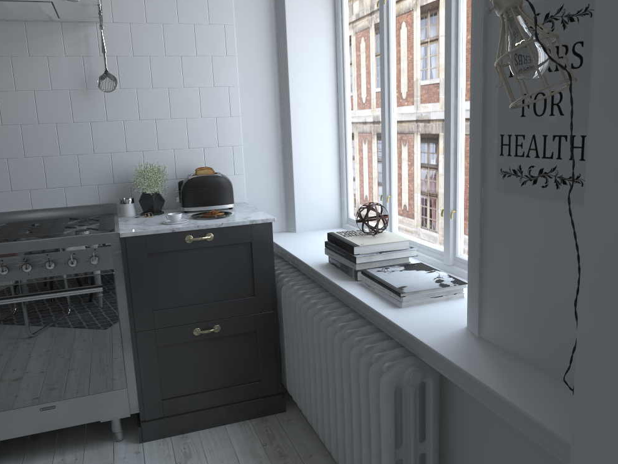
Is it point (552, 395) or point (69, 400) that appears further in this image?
point (69, 400)

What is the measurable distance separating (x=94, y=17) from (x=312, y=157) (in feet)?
4.46

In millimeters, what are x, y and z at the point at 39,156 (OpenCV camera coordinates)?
(-1401, -393, 2883)

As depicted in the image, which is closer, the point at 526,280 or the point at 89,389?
the point at 526,280

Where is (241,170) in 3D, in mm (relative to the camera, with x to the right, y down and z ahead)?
(-396, -363, 3249)

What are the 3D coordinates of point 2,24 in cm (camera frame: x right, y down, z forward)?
(-151, -102, 273)

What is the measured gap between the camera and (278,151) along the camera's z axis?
3.31 meters

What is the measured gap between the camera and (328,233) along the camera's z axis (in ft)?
8.40

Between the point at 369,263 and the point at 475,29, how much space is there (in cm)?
106

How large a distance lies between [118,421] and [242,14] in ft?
7.34

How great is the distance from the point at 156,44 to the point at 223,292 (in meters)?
1.39

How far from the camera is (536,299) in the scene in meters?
1.41

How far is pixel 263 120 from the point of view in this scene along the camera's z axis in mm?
3245

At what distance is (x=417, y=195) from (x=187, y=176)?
1253 mm

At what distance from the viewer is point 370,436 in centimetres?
188

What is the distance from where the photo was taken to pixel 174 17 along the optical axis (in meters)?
2.99

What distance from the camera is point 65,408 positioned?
8.34 feet

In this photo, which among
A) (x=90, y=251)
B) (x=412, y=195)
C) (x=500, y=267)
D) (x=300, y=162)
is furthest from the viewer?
(x=300, y=162)

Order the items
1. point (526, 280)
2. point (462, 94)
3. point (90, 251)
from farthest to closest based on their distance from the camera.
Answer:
point (90, 251) → point (462, 94) → point (526, 280)

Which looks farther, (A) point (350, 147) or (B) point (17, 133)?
(A) point (350, 147)

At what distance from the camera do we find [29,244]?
2381 mm

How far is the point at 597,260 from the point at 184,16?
2685 mm

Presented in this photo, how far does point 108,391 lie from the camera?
8.52 feet
